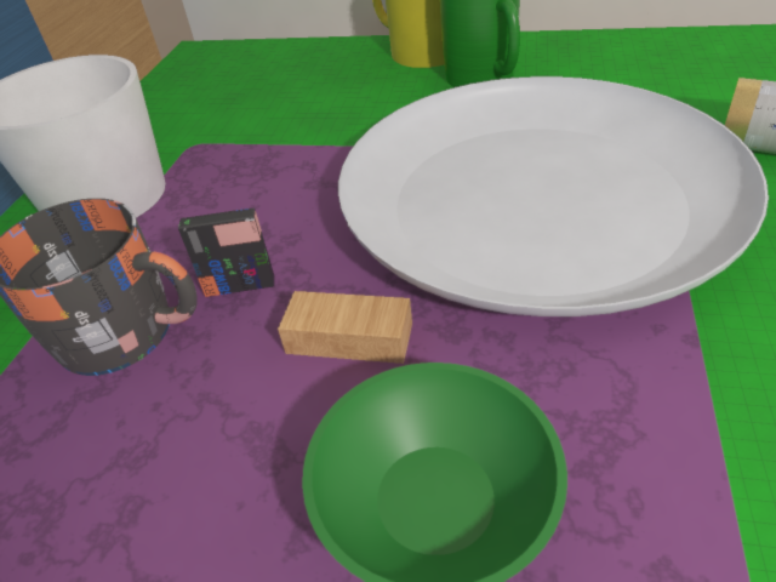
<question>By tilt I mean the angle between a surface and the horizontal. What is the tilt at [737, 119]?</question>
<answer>73°</answer>
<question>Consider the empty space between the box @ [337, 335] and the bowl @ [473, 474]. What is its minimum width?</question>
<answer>3.4 centimeters</answer>
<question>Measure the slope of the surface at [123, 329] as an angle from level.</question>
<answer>85°</answer>
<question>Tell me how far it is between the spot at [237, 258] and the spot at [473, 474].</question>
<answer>19.5 centimeters</answer>
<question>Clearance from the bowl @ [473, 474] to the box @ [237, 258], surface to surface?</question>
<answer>12.9 centimeters</answer>
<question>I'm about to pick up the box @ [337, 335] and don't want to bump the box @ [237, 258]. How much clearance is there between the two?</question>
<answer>3.5 centimeters</answer>
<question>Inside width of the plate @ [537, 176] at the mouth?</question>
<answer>26.9 centimeters</answer>
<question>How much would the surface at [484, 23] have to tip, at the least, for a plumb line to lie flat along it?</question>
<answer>1°</answer>
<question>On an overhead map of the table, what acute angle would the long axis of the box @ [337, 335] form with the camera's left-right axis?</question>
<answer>11°</answer>
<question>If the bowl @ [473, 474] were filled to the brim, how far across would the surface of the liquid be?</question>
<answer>10.1 centimeters</answer>
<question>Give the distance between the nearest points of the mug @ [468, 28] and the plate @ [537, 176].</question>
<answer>2.6 centimeters</answer>
